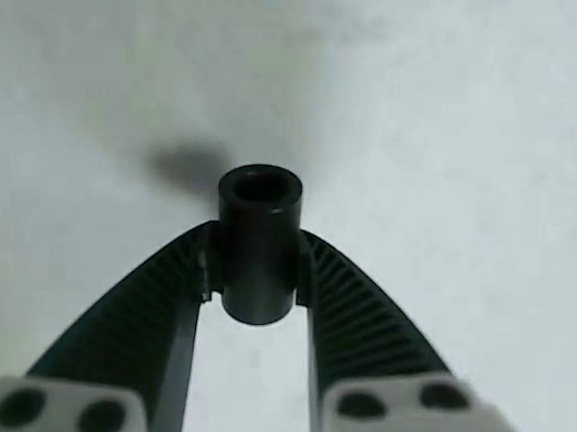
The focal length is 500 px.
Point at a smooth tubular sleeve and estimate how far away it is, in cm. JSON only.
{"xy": [261, 228], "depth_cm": 11.5}
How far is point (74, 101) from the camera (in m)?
0.126
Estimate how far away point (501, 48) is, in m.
0.120
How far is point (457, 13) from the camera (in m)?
0.116
